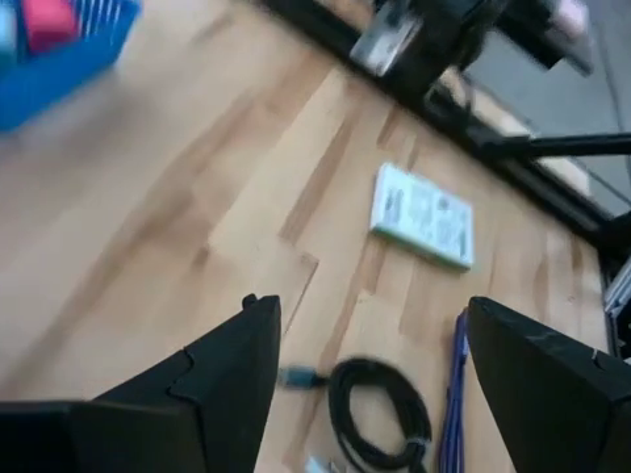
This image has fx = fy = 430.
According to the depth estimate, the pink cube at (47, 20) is 32.4 centimetres from the camera.
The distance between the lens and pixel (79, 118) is 33.6 centimetres.
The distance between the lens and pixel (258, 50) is 47.6 centimetres.
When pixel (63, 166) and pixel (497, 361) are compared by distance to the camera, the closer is pixel (497, 361).
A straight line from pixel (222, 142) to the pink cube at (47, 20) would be 15.1 centimetres long.
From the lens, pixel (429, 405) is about 34.0 centimetres away.
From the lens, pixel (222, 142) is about 38.7 centimetres away.
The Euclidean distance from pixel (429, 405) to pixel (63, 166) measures 33.1 centimetres.
